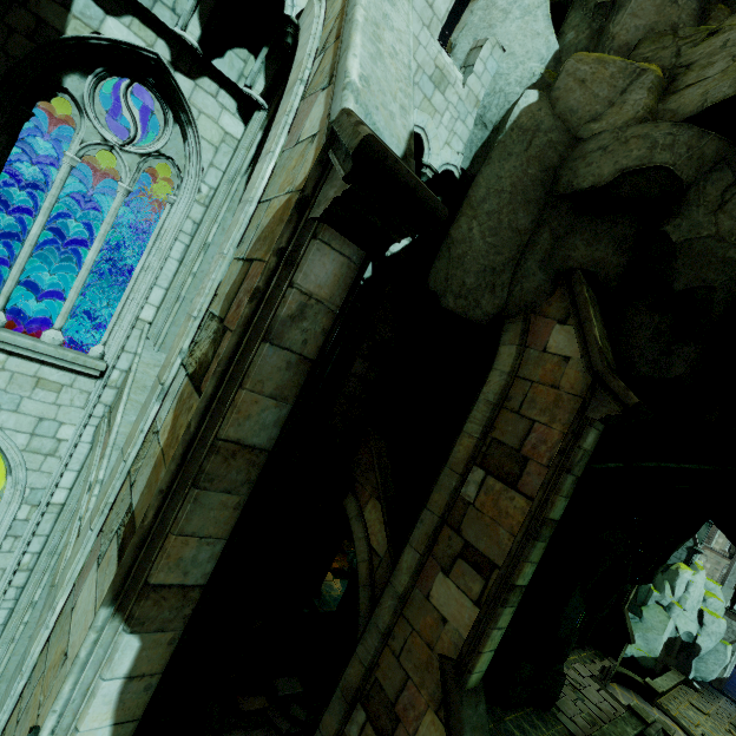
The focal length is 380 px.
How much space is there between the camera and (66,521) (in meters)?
7.25

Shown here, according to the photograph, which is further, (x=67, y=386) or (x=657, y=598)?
(x=657, y=598)

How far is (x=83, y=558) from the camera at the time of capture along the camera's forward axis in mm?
4190

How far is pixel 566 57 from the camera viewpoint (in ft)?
29.4

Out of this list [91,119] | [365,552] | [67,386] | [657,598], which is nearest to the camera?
[91,119]

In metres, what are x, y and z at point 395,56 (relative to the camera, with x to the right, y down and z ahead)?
(0.30, -3.32, 3.99)

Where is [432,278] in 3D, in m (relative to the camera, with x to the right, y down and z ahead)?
(1.49, -2.06, 8.69)

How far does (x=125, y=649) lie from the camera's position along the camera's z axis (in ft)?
9.86

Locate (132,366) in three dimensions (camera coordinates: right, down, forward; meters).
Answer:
(-4.12, -0.03, 6.63)

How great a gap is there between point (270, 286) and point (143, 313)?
18.1 feet

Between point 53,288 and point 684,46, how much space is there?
18.2 m

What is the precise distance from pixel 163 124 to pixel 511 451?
8.93m

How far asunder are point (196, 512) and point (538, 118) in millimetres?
9268

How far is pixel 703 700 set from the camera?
27.6 m

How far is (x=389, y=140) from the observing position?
129 inches

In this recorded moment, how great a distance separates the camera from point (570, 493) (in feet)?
21.8

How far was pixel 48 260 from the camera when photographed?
34.5 ft

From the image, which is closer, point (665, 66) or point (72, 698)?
point (72, 698)

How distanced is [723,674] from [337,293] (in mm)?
47149

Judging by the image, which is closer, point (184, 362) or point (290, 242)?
point (290, 242)

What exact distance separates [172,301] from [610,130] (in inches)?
351

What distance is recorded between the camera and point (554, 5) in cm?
1058

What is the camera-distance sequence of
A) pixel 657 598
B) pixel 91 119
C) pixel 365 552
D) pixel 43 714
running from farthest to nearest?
1. pixel 657 598
2. pixel 365 552
3. pixel 91 119
4. pixel 43 714
